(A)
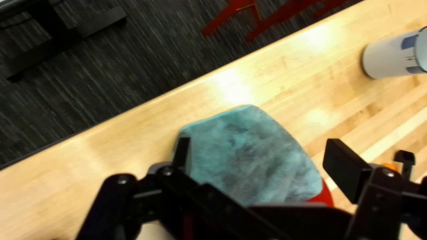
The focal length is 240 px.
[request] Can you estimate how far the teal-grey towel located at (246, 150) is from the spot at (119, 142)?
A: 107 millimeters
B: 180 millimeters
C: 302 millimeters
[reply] B
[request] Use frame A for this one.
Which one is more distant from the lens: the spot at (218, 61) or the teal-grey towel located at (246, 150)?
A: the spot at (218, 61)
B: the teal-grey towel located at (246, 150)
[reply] A
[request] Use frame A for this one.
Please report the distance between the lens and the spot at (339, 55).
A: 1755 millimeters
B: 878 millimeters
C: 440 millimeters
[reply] C
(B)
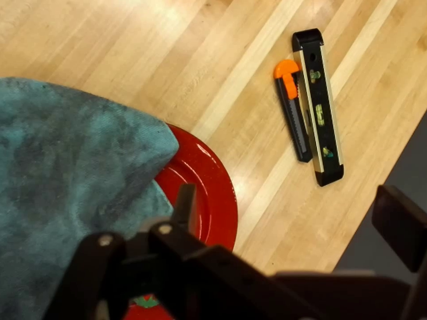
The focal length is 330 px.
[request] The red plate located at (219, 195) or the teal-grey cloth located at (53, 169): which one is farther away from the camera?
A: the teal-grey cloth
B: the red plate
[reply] B
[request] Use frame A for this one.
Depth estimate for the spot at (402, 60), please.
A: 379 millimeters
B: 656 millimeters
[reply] A
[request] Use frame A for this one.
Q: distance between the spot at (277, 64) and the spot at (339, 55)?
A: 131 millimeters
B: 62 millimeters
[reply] A
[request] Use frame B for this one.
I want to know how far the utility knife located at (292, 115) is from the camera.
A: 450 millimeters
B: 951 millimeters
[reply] A
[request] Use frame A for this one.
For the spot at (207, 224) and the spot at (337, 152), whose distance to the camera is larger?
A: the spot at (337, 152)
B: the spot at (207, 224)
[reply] A
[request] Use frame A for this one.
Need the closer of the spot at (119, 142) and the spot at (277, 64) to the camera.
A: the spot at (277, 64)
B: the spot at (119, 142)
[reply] B
